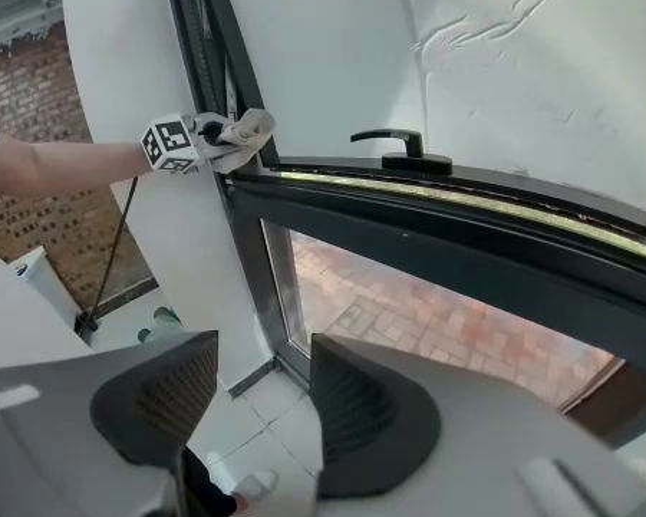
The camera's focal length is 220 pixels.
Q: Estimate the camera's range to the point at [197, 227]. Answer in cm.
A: Close to 52.2 cm.
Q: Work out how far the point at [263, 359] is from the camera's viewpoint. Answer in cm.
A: Approximately 93.2 cm.
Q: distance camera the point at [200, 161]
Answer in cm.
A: I'd estimate 31.5 cm.
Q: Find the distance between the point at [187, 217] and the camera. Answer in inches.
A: Around 19.3 in.
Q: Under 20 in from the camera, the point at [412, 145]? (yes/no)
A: Yes
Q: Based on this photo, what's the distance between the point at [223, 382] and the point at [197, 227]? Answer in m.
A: Somewhere around 0.712 m.
